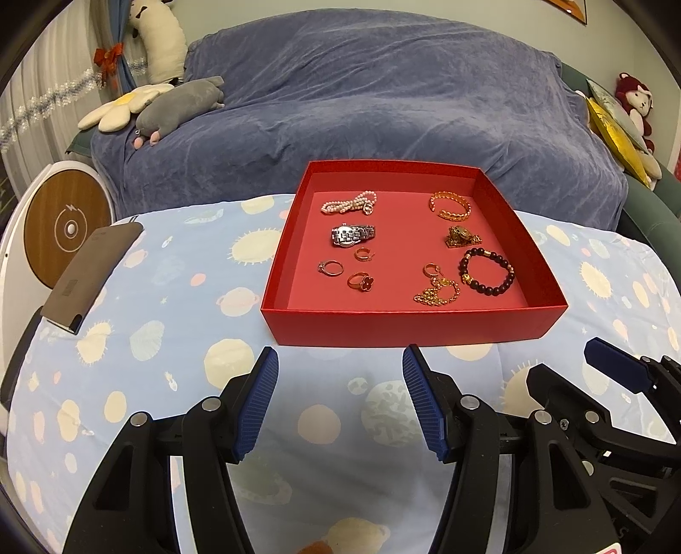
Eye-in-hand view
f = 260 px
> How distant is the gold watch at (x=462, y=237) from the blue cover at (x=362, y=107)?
66.9 cm.
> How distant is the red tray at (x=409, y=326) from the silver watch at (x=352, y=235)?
13.4 cm.
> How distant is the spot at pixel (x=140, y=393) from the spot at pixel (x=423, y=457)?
23.8 cm.
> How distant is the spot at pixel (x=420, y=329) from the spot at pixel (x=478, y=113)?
96.0 cm.
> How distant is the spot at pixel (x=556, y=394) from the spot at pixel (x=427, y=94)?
109.3 cm.
